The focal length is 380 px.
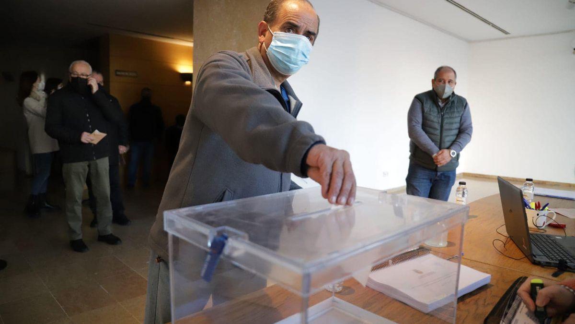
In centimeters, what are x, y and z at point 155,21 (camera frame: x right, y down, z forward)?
(-204, -216, 580)

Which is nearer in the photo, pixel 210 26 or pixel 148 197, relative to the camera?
pixel 210 26

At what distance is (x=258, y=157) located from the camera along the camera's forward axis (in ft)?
2.35

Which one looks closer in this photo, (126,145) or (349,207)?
(349,207)

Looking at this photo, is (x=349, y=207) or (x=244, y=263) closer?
(x=244, y=263)

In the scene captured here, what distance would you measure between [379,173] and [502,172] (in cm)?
389

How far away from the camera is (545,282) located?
106cm

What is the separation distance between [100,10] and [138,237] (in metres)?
3.49

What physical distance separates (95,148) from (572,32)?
8567mm

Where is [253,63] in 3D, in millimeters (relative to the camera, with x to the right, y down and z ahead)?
(-107, -314, 1199)

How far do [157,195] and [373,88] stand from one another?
3.77 meters

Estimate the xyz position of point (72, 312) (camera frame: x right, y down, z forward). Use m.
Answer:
(-1.37, 0.96, 2.41)

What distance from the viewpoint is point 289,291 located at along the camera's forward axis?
600 mm

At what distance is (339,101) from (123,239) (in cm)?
316

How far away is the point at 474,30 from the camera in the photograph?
297 inches

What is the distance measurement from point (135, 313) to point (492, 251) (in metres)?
2.09

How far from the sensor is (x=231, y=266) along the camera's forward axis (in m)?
0.70

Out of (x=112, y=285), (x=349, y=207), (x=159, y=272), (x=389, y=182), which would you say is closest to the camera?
(x=349, y=207)

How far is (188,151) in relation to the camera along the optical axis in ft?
3.47

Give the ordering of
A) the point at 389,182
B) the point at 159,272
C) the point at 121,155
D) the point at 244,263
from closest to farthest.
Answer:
the point at 244,263 < the point at 159,272 < the point at 121,155 < the point at 389,182

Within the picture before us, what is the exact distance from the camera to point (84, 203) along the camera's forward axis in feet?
17.1

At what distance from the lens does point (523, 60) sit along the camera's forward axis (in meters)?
7.94

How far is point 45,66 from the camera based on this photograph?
8.52 m
